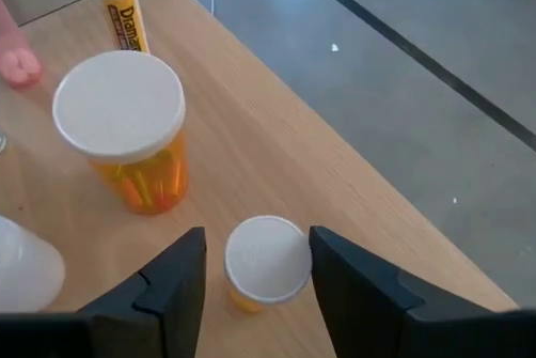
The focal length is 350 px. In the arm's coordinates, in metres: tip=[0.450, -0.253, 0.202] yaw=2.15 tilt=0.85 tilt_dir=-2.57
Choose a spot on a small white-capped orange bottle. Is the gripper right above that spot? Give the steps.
Small white-capped orange bottle: pixel (268, 265)
Going straight down, the gripper lands at: (262, 240)
Offset right in the image ≈ 0.001 m
Offset up in the image ≈ -0.010 m
Image right, in the arm's axes = (cos(yaw), sin(yaw)) = (cos(2.15), sin(2.15)) = (-0.547, 0.837)
Image up, in the arm's axes = (-sin(yaw), cos(yaw)) = (-0.837, -0.547)
Move = offset right × image right + offset up × image up = 0.001 × (-0.547, 0.837) + (-0.010) × (-0.837, -0.547) = (0.008, 0.006) m
Target = tip + move = (0.450, -0.253) + (0.008, 0.006) = (0.458, -0.247) m
Length of the move = √(0.008² + 0.006²) = 0.010 m
Lined up (within 0.02 m)? 0.010 < 0.02, so yes
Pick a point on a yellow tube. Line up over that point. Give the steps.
Yellow tube: pixel (125, 21)
Going straight down, the gripper lands at: (262, 240)
Offset right in the image ≈ -0.060 m
Offset up in the image ≈ 0.112 m
Image right, in the arm's axes = (cos(yaw), sin(yaw)) = (cos(2.15), sin(2.15)) = (-0.547, 0.837)
Image up, in the arm's axes = (-sin(yaw), cos(yaw)) = (-0.837, -0.547)
Move = offset right × image right + offset up × image up = -0.060 × (-0.547, 0.837) + 0.112 × (-0.837, -0.547) = (-0.061, -0.111) m
Target = tip + move = (0.450, -0.253) + (-0.061, -0.111) = (0.389, -0.364) m
Length of the move = √((-0.061)² + (-0.111)²) = 0.127 m
Lined up before the move (within 0.02 m)? 0.127 ≥ 0.02, so no
